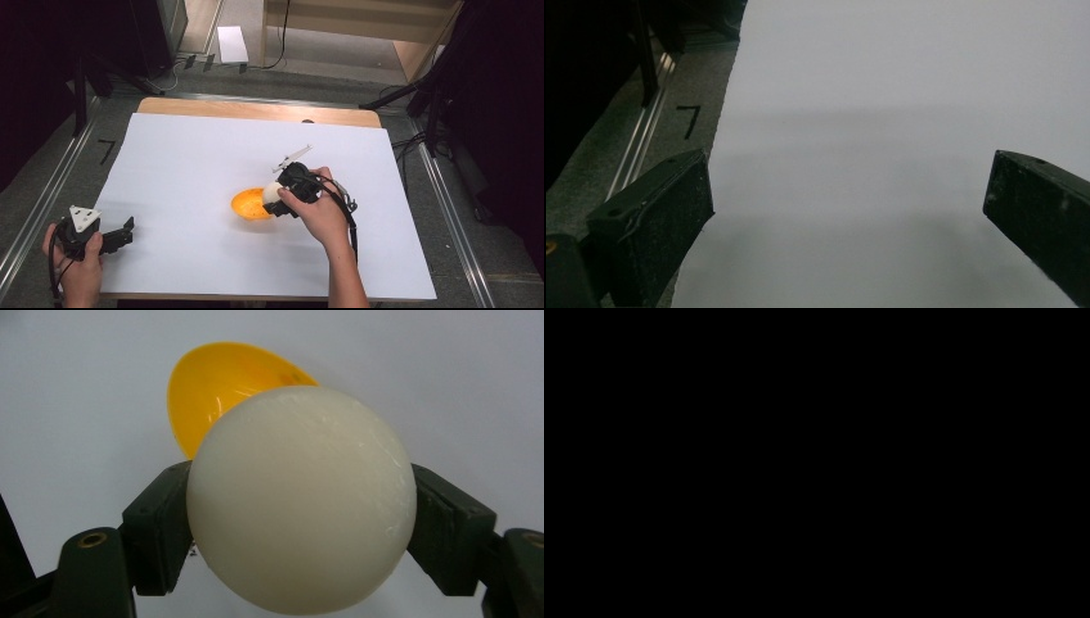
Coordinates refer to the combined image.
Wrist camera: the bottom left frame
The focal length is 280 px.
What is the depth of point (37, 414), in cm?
23.6
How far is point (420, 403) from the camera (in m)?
0.184
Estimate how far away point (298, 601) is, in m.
0.078
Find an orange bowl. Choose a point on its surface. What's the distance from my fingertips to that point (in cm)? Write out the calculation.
Where the fingertips would meet: pixel (293, 480), depth ≈ 11.2 cm
Orange bowl: pixel (212, 394), depth ≈ 17.1 cm
Forward = object depth - fingertip depth = 17.1 - 11.2 = 5.9 cm
Right of the fingertips ≈ -4.5 cm
Down from the fingertips ≈ -4.9 cm
Total distance = √(forward² + right² + down²) = √(5.9² + (-4.5)² + (-4.9)²) = 8.9 cm
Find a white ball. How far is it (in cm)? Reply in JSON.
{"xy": [302, 503], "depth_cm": 7.5}
